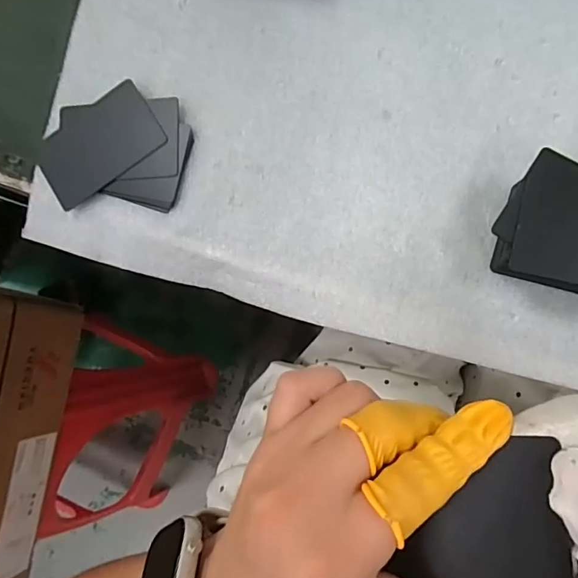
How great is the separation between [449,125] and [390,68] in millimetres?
53

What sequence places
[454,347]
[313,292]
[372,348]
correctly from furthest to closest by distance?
[372,348], [313,292], [454,347]

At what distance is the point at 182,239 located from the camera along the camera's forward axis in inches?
12.90

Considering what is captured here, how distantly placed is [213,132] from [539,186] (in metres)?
0.203

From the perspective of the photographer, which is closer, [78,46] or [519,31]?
[519,31]

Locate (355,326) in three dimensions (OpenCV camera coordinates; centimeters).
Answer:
(4.1, 2.3, 28.9)

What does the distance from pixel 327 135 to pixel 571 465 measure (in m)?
0.238

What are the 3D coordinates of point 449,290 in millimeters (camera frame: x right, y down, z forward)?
(97, 1, 279)

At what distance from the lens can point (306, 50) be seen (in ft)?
1.037

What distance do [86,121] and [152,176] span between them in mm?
60

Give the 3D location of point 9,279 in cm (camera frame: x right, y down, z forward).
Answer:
(-64.4, -2.1, 119.1)

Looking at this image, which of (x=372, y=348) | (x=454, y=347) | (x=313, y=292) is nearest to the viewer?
(x=454, y=347)

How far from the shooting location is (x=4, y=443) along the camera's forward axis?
23.60 inches

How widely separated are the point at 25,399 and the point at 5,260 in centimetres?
70.1

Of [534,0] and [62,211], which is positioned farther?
[62,211]

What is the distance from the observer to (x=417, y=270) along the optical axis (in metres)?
0.282

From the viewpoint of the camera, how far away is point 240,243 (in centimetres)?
31.6

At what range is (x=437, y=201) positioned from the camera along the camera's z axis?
286mm

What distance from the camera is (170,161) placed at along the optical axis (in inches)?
12.81

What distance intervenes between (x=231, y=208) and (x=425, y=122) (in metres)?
0.134

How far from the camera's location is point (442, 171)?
28.8 cm

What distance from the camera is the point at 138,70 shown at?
33.7 centimetres

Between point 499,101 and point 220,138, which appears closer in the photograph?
point 499,101
